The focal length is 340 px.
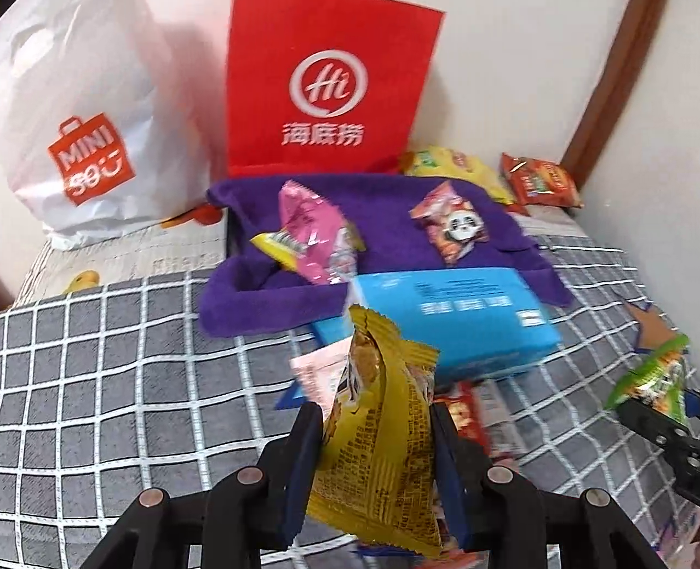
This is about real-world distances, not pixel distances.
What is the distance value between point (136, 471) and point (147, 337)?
0.110 metres

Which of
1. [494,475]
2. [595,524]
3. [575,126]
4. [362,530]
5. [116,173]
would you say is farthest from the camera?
[575,126]

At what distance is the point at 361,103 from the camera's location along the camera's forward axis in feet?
1.183

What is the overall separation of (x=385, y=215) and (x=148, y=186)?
0.285 meters

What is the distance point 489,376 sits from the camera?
0.787 ft

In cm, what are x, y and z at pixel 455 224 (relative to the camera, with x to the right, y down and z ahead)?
(11.6, -6.9, 35.9)

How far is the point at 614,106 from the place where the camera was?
1.540 feet

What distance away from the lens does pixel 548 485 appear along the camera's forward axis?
0.604ft

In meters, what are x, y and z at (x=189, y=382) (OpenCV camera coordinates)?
(-0.120, 0.069, 0.222)

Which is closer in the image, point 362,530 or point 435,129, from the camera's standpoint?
point 362,530

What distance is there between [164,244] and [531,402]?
0.401 m

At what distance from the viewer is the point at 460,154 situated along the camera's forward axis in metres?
0.526

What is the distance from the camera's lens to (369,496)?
0.298 ft

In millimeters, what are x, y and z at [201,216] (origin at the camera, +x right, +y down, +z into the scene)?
(-181, -87, 380)

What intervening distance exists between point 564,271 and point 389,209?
255 mm

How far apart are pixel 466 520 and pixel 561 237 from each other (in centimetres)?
52.3

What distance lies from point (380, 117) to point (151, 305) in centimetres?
32.6

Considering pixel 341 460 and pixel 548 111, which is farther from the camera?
pixel 548 111

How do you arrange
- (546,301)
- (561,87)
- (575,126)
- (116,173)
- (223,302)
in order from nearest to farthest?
(223,302), (116,173), (546,301), (561,87), (575,126)

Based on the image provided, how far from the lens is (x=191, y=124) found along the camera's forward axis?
13.04 inches

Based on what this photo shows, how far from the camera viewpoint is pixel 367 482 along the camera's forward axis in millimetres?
92

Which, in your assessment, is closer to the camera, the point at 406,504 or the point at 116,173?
the point at 406,504

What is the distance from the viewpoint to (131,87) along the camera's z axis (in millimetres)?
229
